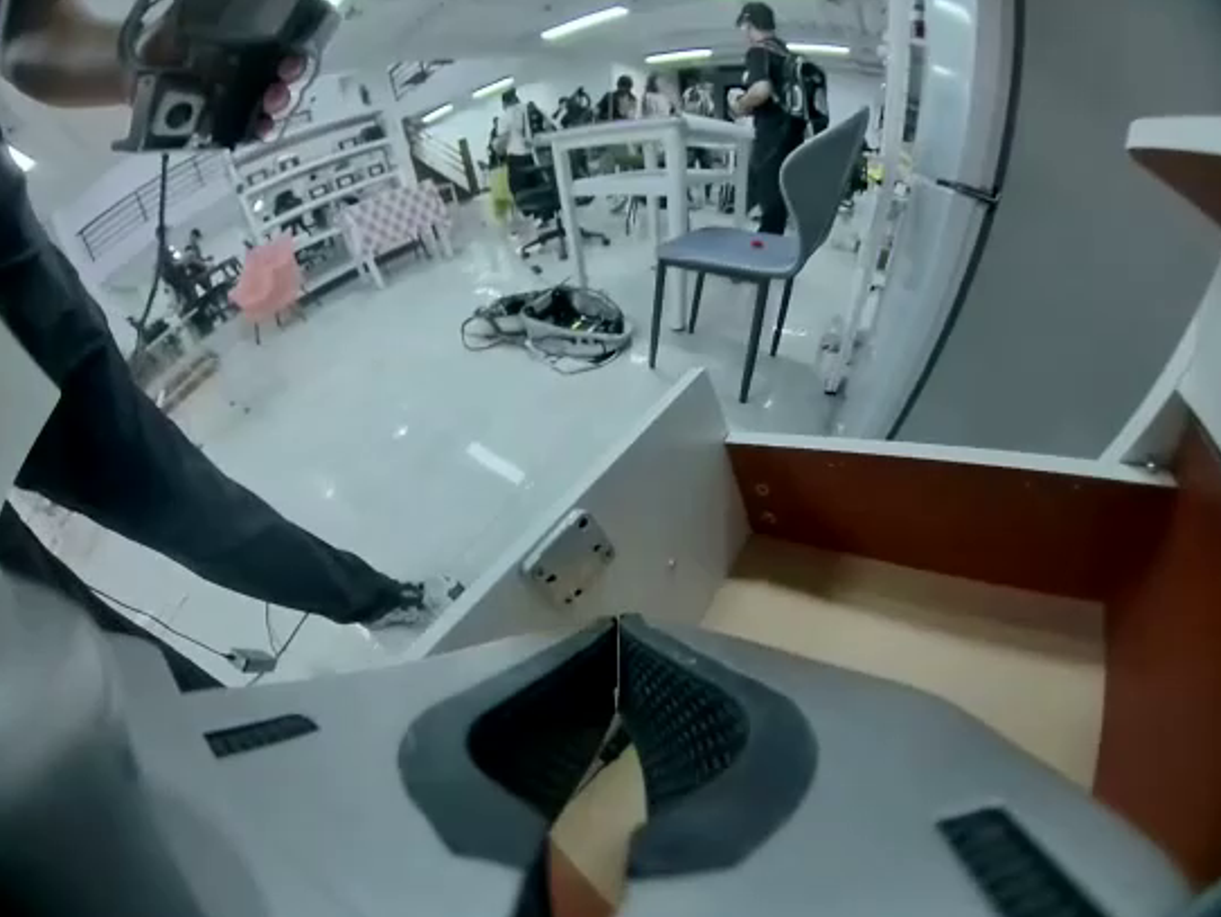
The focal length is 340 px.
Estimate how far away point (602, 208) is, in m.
3.202
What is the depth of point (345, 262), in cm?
278.3
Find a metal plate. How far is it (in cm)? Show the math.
Position in the image: (562, 555)
Edge pixels: (541, 590), (600, 525)
Apparent size = sqrt((600 - 541)**2 + (590 - 525)**2) = 88 px
True size ~ 4.2 cm
Depth = focal length * true size / apparent size = 340 * 4.2 / 88 = 16.2 cm
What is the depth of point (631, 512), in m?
0.187
